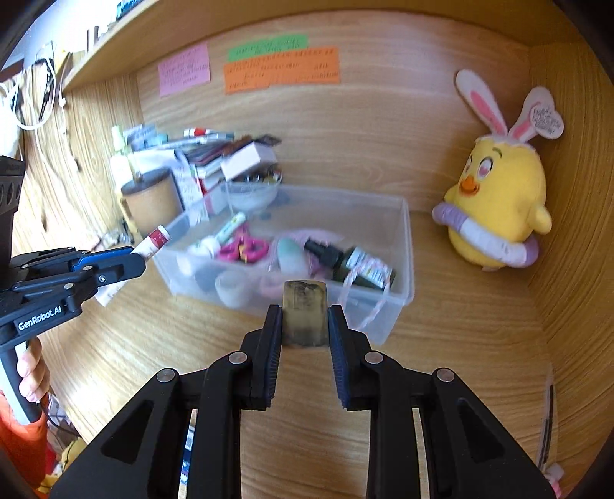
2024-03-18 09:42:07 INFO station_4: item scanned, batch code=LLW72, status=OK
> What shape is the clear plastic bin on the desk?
Roughly rectangular
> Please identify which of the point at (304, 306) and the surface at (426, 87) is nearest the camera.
Going with the point at (304, 306).
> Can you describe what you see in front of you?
I see a wooden desk with a clear plastic bin of assorted items, and a cluttered pile of stationery and other things behind it. A yellow plush toy with bunny ears sits on the right, and colored paper notes are stuck to the back panel. On the left, someone is holding another gripper near a white tube-shaped object.
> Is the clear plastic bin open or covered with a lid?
The bin is open, with no lid on it.
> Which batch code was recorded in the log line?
The recorded batch code is LLW72.
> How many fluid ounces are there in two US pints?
Two US pints equal 32 US fluid ounces.
